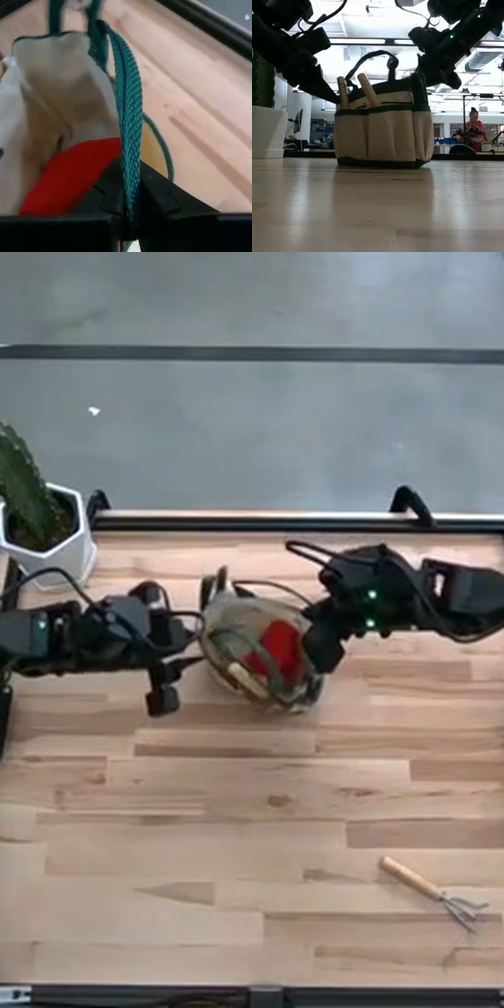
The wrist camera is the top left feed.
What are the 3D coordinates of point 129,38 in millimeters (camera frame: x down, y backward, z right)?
(-143, -372, 5)

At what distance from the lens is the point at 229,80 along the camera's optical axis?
311 millimetres

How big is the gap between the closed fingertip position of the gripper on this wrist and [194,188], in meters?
0.17

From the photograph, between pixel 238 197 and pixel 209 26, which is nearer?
pixel 238 197

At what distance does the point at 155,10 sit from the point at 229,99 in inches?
8.18

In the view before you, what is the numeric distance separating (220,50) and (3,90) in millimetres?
294

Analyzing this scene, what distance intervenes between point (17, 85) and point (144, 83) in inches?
7.27

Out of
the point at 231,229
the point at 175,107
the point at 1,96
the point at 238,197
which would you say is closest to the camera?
the point at 231,229

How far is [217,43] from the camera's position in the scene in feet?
1.12

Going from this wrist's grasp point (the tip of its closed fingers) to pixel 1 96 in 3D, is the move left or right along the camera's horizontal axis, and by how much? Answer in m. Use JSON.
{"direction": "left", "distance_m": 0.106}

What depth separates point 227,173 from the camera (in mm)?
257

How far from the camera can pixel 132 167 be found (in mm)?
82

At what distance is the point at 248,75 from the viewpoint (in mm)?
311

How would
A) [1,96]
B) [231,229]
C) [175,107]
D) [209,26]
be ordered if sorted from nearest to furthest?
1. [231,229]
2. [1,96]
3. [175,107]
4. [209,26]

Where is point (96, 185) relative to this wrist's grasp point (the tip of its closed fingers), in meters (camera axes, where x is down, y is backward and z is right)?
(0.001, 0.036, -0.011)

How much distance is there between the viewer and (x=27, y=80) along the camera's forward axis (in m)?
0.19

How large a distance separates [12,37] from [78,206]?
454 millimetres

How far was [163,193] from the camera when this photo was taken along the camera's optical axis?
6.9 centimetres

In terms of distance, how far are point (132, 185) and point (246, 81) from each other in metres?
0.29

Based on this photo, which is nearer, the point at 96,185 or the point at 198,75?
the point at 96,185

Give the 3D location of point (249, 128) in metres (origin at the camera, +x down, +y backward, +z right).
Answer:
(0.003, -0.277, 0.145)

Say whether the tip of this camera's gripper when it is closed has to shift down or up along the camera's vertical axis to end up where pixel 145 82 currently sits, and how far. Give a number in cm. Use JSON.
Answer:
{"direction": "up", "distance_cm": 8.0}

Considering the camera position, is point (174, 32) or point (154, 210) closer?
point (154, 210)

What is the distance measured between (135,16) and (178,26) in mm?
79

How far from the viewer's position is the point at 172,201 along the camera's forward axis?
0.07 metres

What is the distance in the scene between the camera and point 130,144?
8.6cm

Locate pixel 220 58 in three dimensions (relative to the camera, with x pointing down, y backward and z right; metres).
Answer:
(-0.096, -0.330, 0.132)
